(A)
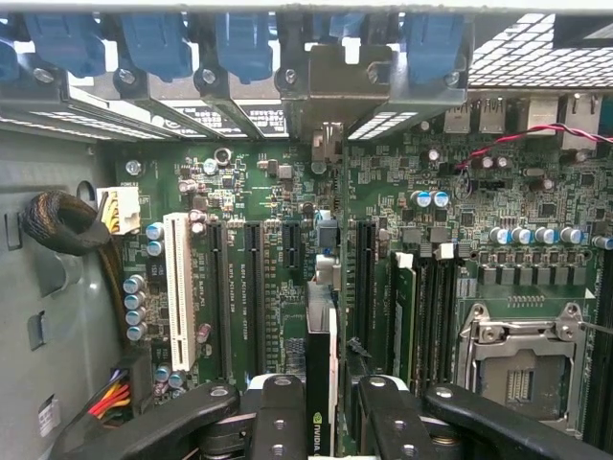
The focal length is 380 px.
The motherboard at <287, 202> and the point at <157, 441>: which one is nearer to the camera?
It looks like the point at <157, 441> is nearer.
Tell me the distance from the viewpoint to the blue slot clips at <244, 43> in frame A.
80 millimetres, roughly.
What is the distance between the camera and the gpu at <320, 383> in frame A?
It's about 135 millimetres away.
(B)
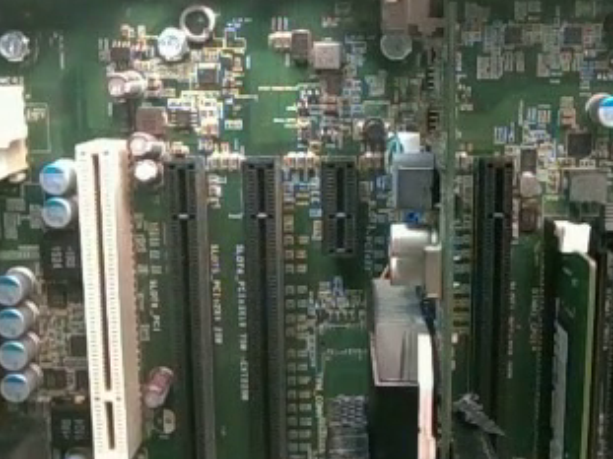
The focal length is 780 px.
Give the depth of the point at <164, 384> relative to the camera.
Maybe 218 millimetres.
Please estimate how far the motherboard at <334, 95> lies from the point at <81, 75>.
It's about 67 millimetres.
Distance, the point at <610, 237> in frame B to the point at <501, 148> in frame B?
Around 36 millimetres.
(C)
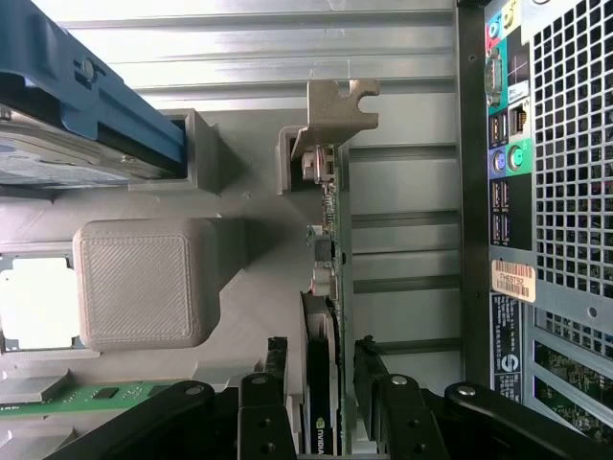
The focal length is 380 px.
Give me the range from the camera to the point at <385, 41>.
It's roughly 223 millimetres from the lens.
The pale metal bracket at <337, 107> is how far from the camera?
Maybe 99 millimetres.
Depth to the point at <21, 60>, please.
Approximately 69 millimetres.
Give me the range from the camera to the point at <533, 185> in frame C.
The depth is 173 millimetres.
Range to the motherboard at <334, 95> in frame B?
Around 204 millimetres.
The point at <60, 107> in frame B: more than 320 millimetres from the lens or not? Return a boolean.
false
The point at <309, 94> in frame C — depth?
About 99 millimetres.
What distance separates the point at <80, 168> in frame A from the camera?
182 millimetres from the camera.
